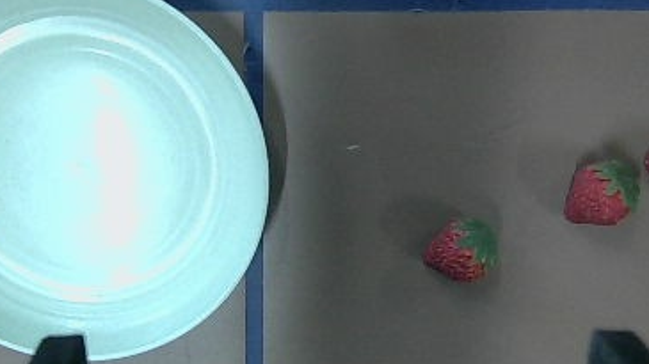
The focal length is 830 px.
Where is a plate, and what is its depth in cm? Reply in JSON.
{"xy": [70, 169], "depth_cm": 42.3}
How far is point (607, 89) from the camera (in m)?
0.408
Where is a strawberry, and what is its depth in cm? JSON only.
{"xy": [464, 249], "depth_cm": 40.5}
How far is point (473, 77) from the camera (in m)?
0.409
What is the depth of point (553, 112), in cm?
41.2
